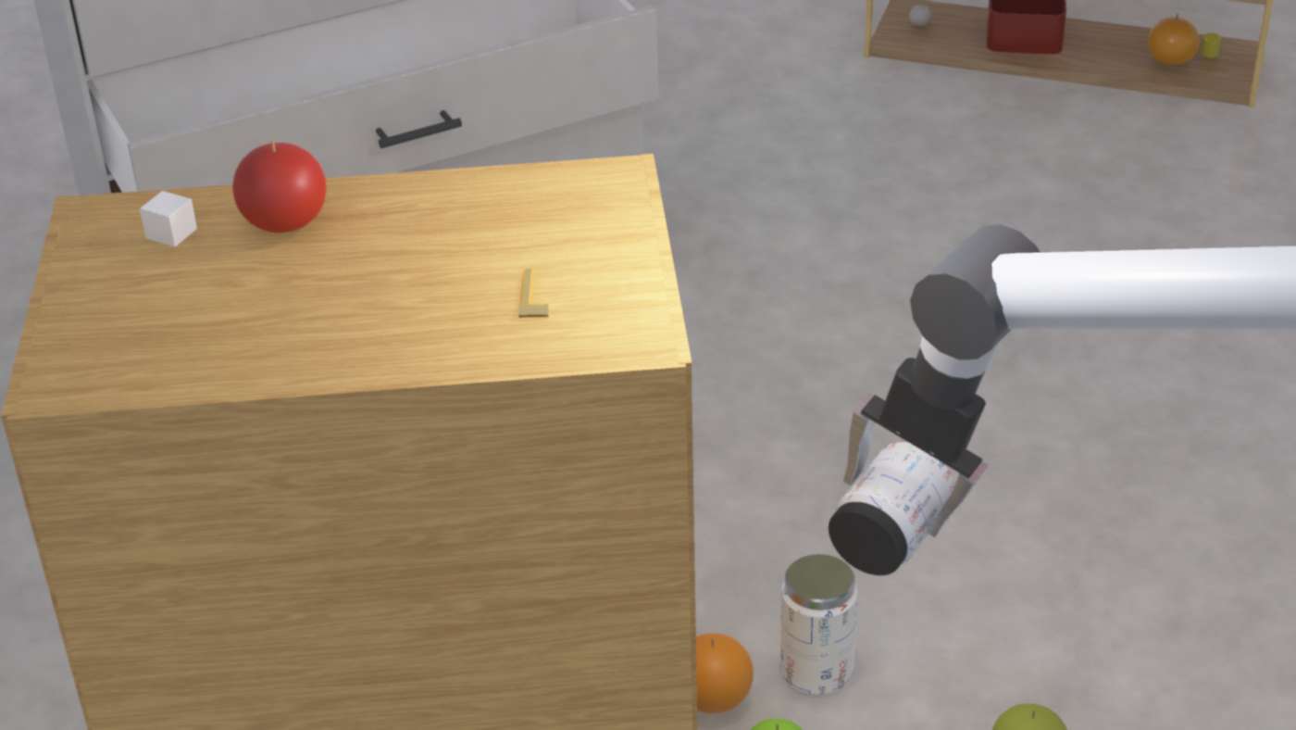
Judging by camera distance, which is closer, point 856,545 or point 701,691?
point 856,545

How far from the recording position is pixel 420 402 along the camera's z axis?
1511mm

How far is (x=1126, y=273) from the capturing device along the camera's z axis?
152.1 cm

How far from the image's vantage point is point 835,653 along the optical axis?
2.12 m

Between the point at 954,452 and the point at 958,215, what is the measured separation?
1.18m

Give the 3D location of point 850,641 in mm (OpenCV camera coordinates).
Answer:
(209, 285, 2124)

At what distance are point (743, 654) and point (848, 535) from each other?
1.123ft

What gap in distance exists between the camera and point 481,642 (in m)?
1.66

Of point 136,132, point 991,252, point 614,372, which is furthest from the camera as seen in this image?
point 136,132

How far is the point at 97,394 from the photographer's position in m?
1.50

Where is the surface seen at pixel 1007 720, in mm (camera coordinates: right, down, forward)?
(355, 351, 2033)

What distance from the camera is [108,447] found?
4.950ft

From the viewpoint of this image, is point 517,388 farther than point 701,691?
No

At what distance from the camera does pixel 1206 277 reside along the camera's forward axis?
1.48 metres

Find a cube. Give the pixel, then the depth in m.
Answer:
(168, 219), 1.641 m

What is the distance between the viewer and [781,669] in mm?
2169

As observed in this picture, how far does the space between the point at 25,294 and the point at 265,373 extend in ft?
4.53

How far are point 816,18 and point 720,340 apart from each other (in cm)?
89.1
